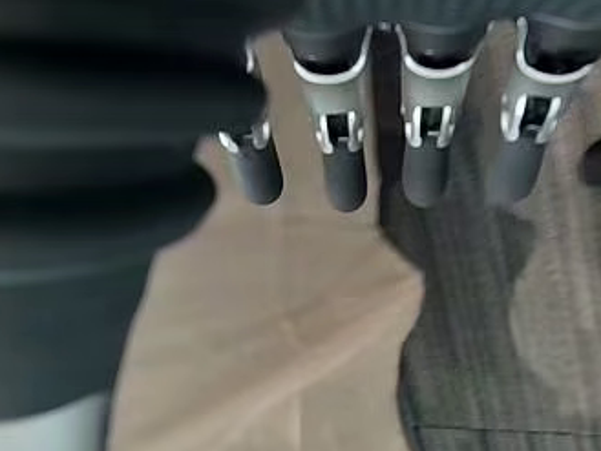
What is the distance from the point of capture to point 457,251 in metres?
0.719

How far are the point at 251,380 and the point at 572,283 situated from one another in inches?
16.26

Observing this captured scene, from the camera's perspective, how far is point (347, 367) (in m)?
0.503

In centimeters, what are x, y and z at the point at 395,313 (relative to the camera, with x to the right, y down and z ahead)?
(8.9, 8.2, 52.9)

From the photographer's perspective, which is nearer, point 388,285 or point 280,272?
point 280,272

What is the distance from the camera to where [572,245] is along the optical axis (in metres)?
0.636

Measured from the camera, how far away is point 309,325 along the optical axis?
478mm

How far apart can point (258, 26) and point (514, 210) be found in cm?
65.2

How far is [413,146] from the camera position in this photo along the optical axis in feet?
0.548

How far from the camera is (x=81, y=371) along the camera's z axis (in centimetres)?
6.3

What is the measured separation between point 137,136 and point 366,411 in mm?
514

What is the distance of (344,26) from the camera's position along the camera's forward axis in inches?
3.39

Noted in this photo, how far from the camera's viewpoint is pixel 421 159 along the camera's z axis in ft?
0.551

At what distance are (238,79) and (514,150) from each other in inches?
4.11

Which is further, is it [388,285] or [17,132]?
[388,285]

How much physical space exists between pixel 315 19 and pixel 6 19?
4.3 cm

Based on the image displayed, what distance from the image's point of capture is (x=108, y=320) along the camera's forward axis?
0.207ft

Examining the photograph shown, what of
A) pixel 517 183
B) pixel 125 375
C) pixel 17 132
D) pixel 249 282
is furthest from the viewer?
pixel 249 282

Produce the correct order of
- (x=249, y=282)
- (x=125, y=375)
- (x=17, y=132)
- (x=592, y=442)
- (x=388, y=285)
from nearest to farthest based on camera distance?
1. (x=17, y=132)
2. (x=125, y=375)
3. (x=249, y=282)
4. (x=388, y=285)
5. (x=592, y=442)

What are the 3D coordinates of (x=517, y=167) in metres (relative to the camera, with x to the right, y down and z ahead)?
(0.059, -0.016, 0.155)

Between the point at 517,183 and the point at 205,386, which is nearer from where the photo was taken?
the point at 517,183

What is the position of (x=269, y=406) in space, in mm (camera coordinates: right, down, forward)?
(-25, 144, 446)

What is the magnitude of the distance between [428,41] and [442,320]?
0.670 meters
